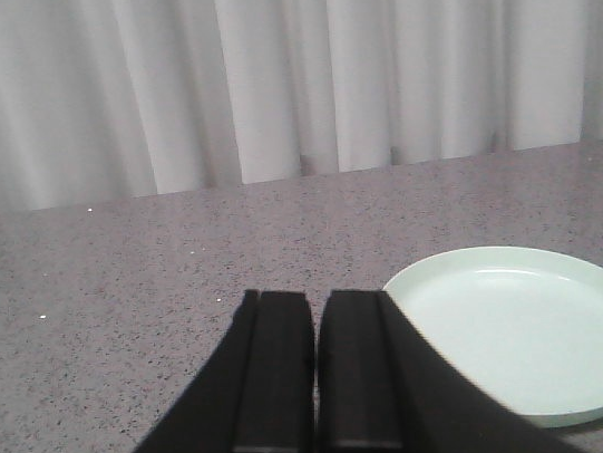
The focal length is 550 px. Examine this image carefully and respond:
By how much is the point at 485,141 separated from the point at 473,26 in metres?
0.15

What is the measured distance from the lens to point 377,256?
510 millimetres

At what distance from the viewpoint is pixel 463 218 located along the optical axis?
55.6 centimetres

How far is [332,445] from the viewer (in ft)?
0.24

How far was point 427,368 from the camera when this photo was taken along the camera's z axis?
0.267ft

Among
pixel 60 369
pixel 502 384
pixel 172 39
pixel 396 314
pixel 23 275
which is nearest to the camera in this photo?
pixel 396 314

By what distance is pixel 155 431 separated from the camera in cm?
7.1

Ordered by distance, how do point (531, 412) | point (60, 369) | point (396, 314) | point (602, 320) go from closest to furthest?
point (396, 314)
point (531, 412)
point (602, 320)
point (60, 369)

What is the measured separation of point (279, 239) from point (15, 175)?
41.4 centimetres

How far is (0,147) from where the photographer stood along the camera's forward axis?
0.73 metres

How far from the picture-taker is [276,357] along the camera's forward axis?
0.09 meters

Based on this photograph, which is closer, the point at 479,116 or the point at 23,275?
the point at 23,275

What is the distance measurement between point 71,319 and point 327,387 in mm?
451

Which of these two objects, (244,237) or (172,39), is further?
(172,39)

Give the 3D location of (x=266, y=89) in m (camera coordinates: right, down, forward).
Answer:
(-0.044, -0.173, 0.686)

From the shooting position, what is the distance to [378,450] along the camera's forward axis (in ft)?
0.24

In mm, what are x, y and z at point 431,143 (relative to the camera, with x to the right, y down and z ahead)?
(176, -112, 727)

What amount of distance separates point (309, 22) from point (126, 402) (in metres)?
0.49

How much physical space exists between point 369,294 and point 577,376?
0.28 m

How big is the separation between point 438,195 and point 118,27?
0.43m

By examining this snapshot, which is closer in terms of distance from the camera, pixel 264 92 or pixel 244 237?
pixel 244 237

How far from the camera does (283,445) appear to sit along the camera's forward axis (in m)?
0.07

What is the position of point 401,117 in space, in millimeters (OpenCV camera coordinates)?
(136, -147, 729)
